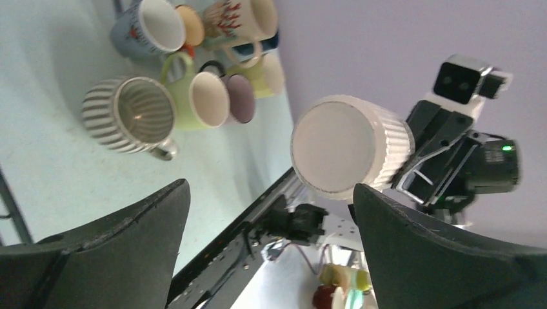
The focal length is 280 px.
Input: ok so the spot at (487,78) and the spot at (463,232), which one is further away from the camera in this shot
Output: Between the spot at (487,78) and the spot at (463,232), the object deeper in the scene is the spot at (487,78).
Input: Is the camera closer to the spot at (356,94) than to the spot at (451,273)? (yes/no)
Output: no
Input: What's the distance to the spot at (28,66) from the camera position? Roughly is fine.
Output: From where the picture was taken, the spot at (28,66) is about 30 cm away.
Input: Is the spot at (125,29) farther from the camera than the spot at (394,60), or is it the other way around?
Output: Given the spot at (125,29) and the spot at (394,60), the farther one from the lens is the spot at (394,60).
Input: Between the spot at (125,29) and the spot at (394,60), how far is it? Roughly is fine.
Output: The distance from the spot at (394,60) to the spot at (125,29) is 63 cm.
